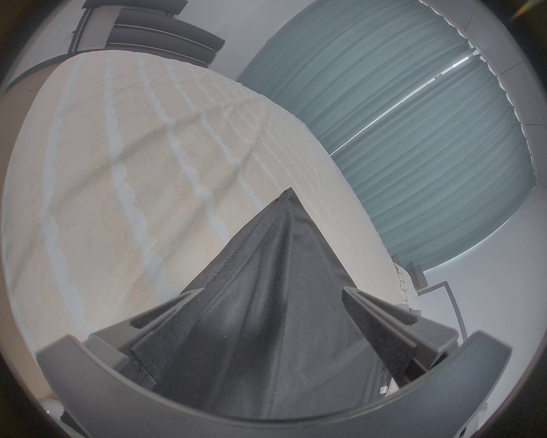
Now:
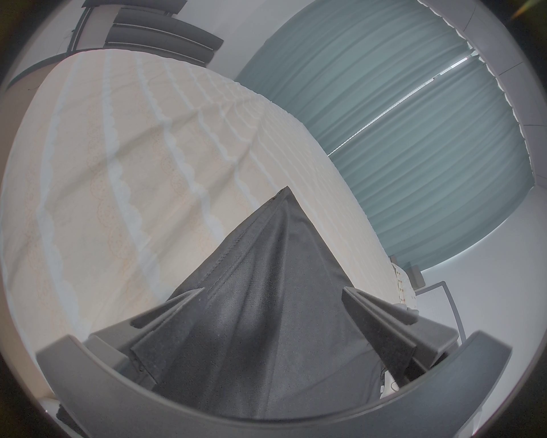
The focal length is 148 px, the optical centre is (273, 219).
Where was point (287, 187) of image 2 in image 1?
[290, 188]
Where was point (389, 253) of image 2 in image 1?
[391, 253]
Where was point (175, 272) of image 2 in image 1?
[181, 274]
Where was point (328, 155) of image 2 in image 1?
[330, 155]
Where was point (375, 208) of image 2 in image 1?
[377, 208]
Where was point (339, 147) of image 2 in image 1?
[341, 147]
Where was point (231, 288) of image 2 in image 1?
[236, 290]
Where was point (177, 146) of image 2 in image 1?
[181, 148]
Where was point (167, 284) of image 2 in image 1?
[174, 286]
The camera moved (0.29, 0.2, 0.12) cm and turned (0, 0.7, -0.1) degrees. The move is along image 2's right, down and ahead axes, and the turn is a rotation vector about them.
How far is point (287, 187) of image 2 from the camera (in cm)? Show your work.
In image 1: (290, 188)
Lens distortion: small
With the camera's turn undone = (290, 188) rotated by (0, -0.7, 0.1) degrees = (288, 188)
Parallax in x = 288 - 287 = 1 px, too small to triangulate
Estimated depth ≈ 28.8 cm
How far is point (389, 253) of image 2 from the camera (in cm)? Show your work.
In image 1: (391, 253)
Lens distortion: too large to triangulate
Estimated depth ≈ 136.3 cm
